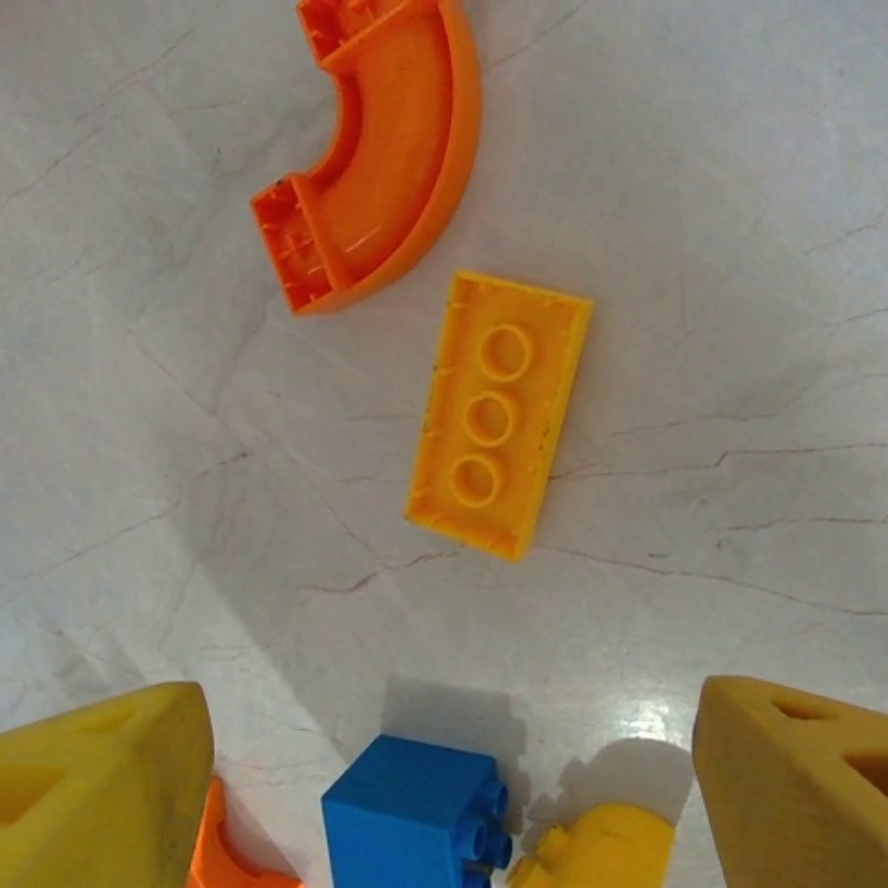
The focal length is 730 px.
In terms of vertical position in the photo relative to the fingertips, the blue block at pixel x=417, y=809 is further down.
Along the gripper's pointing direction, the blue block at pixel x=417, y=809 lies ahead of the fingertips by 5.8 cm.
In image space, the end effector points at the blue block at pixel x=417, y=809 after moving down.
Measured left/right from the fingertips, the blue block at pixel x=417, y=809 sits 0.7 cm to the left.
